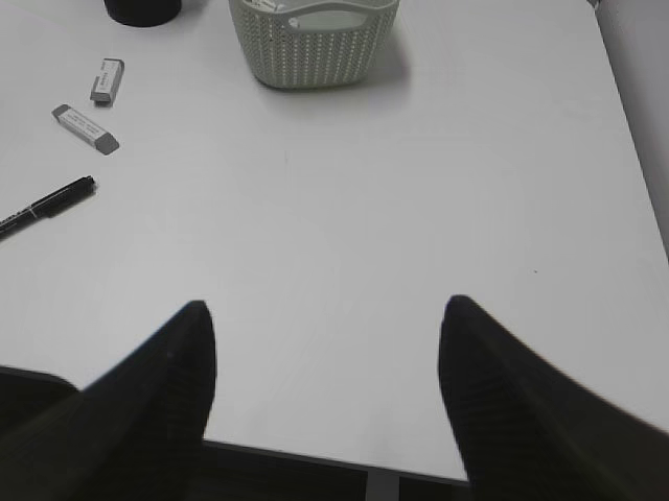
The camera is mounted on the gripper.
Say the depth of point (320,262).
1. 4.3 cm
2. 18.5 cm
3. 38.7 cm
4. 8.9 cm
3

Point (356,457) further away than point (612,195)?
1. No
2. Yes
1

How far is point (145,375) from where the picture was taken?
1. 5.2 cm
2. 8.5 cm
2

